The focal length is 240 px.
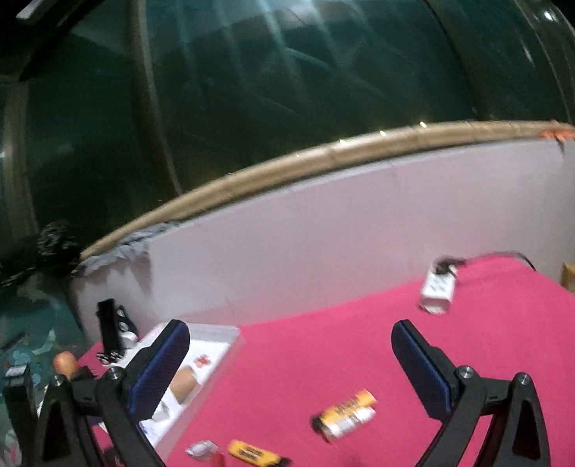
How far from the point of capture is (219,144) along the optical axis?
620mm

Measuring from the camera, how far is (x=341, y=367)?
30.2 centimetres

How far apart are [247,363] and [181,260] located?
252 millimetres

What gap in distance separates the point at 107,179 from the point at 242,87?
52.2cm

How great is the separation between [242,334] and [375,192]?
385 mm

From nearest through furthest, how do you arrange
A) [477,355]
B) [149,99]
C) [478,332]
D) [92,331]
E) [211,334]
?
[477,355] < [478,332] < [211,334] < [149,99] < [92,331]

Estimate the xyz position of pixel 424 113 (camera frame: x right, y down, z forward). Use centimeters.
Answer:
(40.1, -36.3, 56.2)

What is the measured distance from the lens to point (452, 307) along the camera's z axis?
0.321 meters

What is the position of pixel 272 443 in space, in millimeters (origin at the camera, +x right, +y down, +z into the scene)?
(-20, 250, 205)

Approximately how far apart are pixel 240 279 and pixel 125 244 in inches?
11.92

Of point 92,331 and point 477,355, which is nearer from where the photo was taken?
point 477,355

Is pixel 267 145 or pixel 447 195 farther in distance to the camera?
pixel 267 145

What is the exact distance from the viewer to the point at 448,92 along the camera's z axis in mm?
507

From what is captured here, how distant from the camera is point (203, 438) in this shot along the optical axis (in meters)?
0.223

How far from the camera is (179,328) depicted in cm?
9.6

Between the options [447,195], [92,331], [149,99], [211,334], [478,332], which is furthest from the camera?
[92,331]

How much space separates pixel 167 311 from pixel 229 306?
0.170 meters

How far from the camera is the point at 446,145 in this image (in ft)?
1.393

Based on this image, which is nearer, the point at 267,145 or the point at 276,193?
the point at 276,193

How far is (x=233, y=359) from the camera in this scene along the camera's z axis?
38.3 centimetres

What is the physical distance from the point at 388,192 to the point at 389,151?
0.096 m

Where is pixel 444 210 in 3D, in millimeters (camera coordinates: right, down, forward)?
(315, -52, 410)

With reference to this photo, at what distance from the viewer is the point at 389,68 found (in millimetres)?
547
